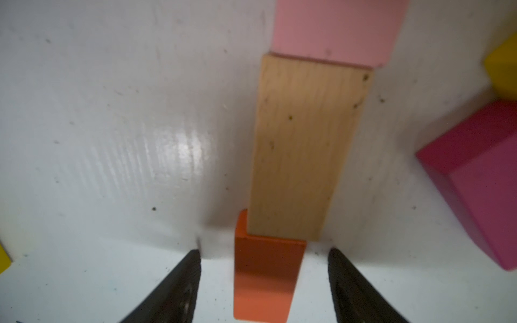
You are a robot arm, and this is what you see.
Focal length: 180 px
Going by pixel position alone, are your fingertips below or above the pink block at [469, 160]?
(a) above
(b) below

b

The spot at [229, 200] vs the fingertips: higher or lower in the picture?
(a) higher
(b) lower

a

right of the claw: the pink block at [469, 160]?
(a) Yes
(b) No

a

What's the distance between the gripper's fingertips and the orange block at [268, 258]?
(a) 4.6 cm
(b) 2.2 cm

b

